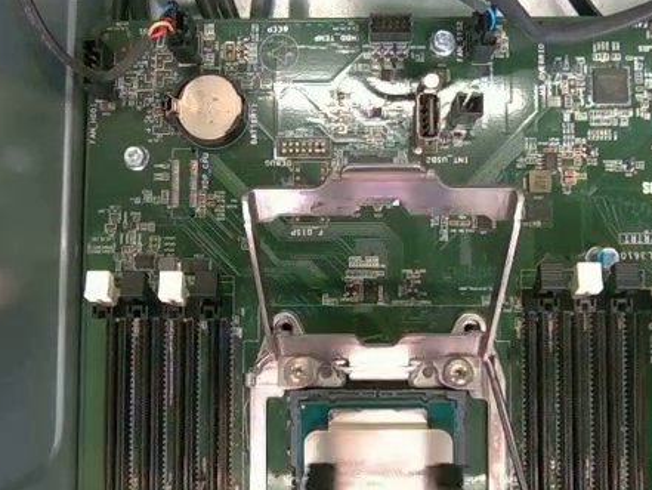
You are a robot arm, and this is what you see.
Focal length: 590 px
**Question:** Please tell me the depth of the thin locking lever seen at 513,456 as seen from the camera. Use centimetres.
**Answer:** 16.7

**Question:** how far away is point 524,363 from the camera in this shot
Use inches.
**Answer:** 6.7

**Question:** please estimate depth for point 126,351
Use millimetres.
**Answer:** 175

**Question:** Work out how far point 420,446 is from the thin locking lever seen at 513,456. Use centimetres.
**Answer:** 2.9

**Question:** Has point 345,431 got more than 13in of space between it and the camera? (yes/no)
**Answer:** no

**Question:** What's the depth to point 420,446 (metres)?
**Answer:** 0.162

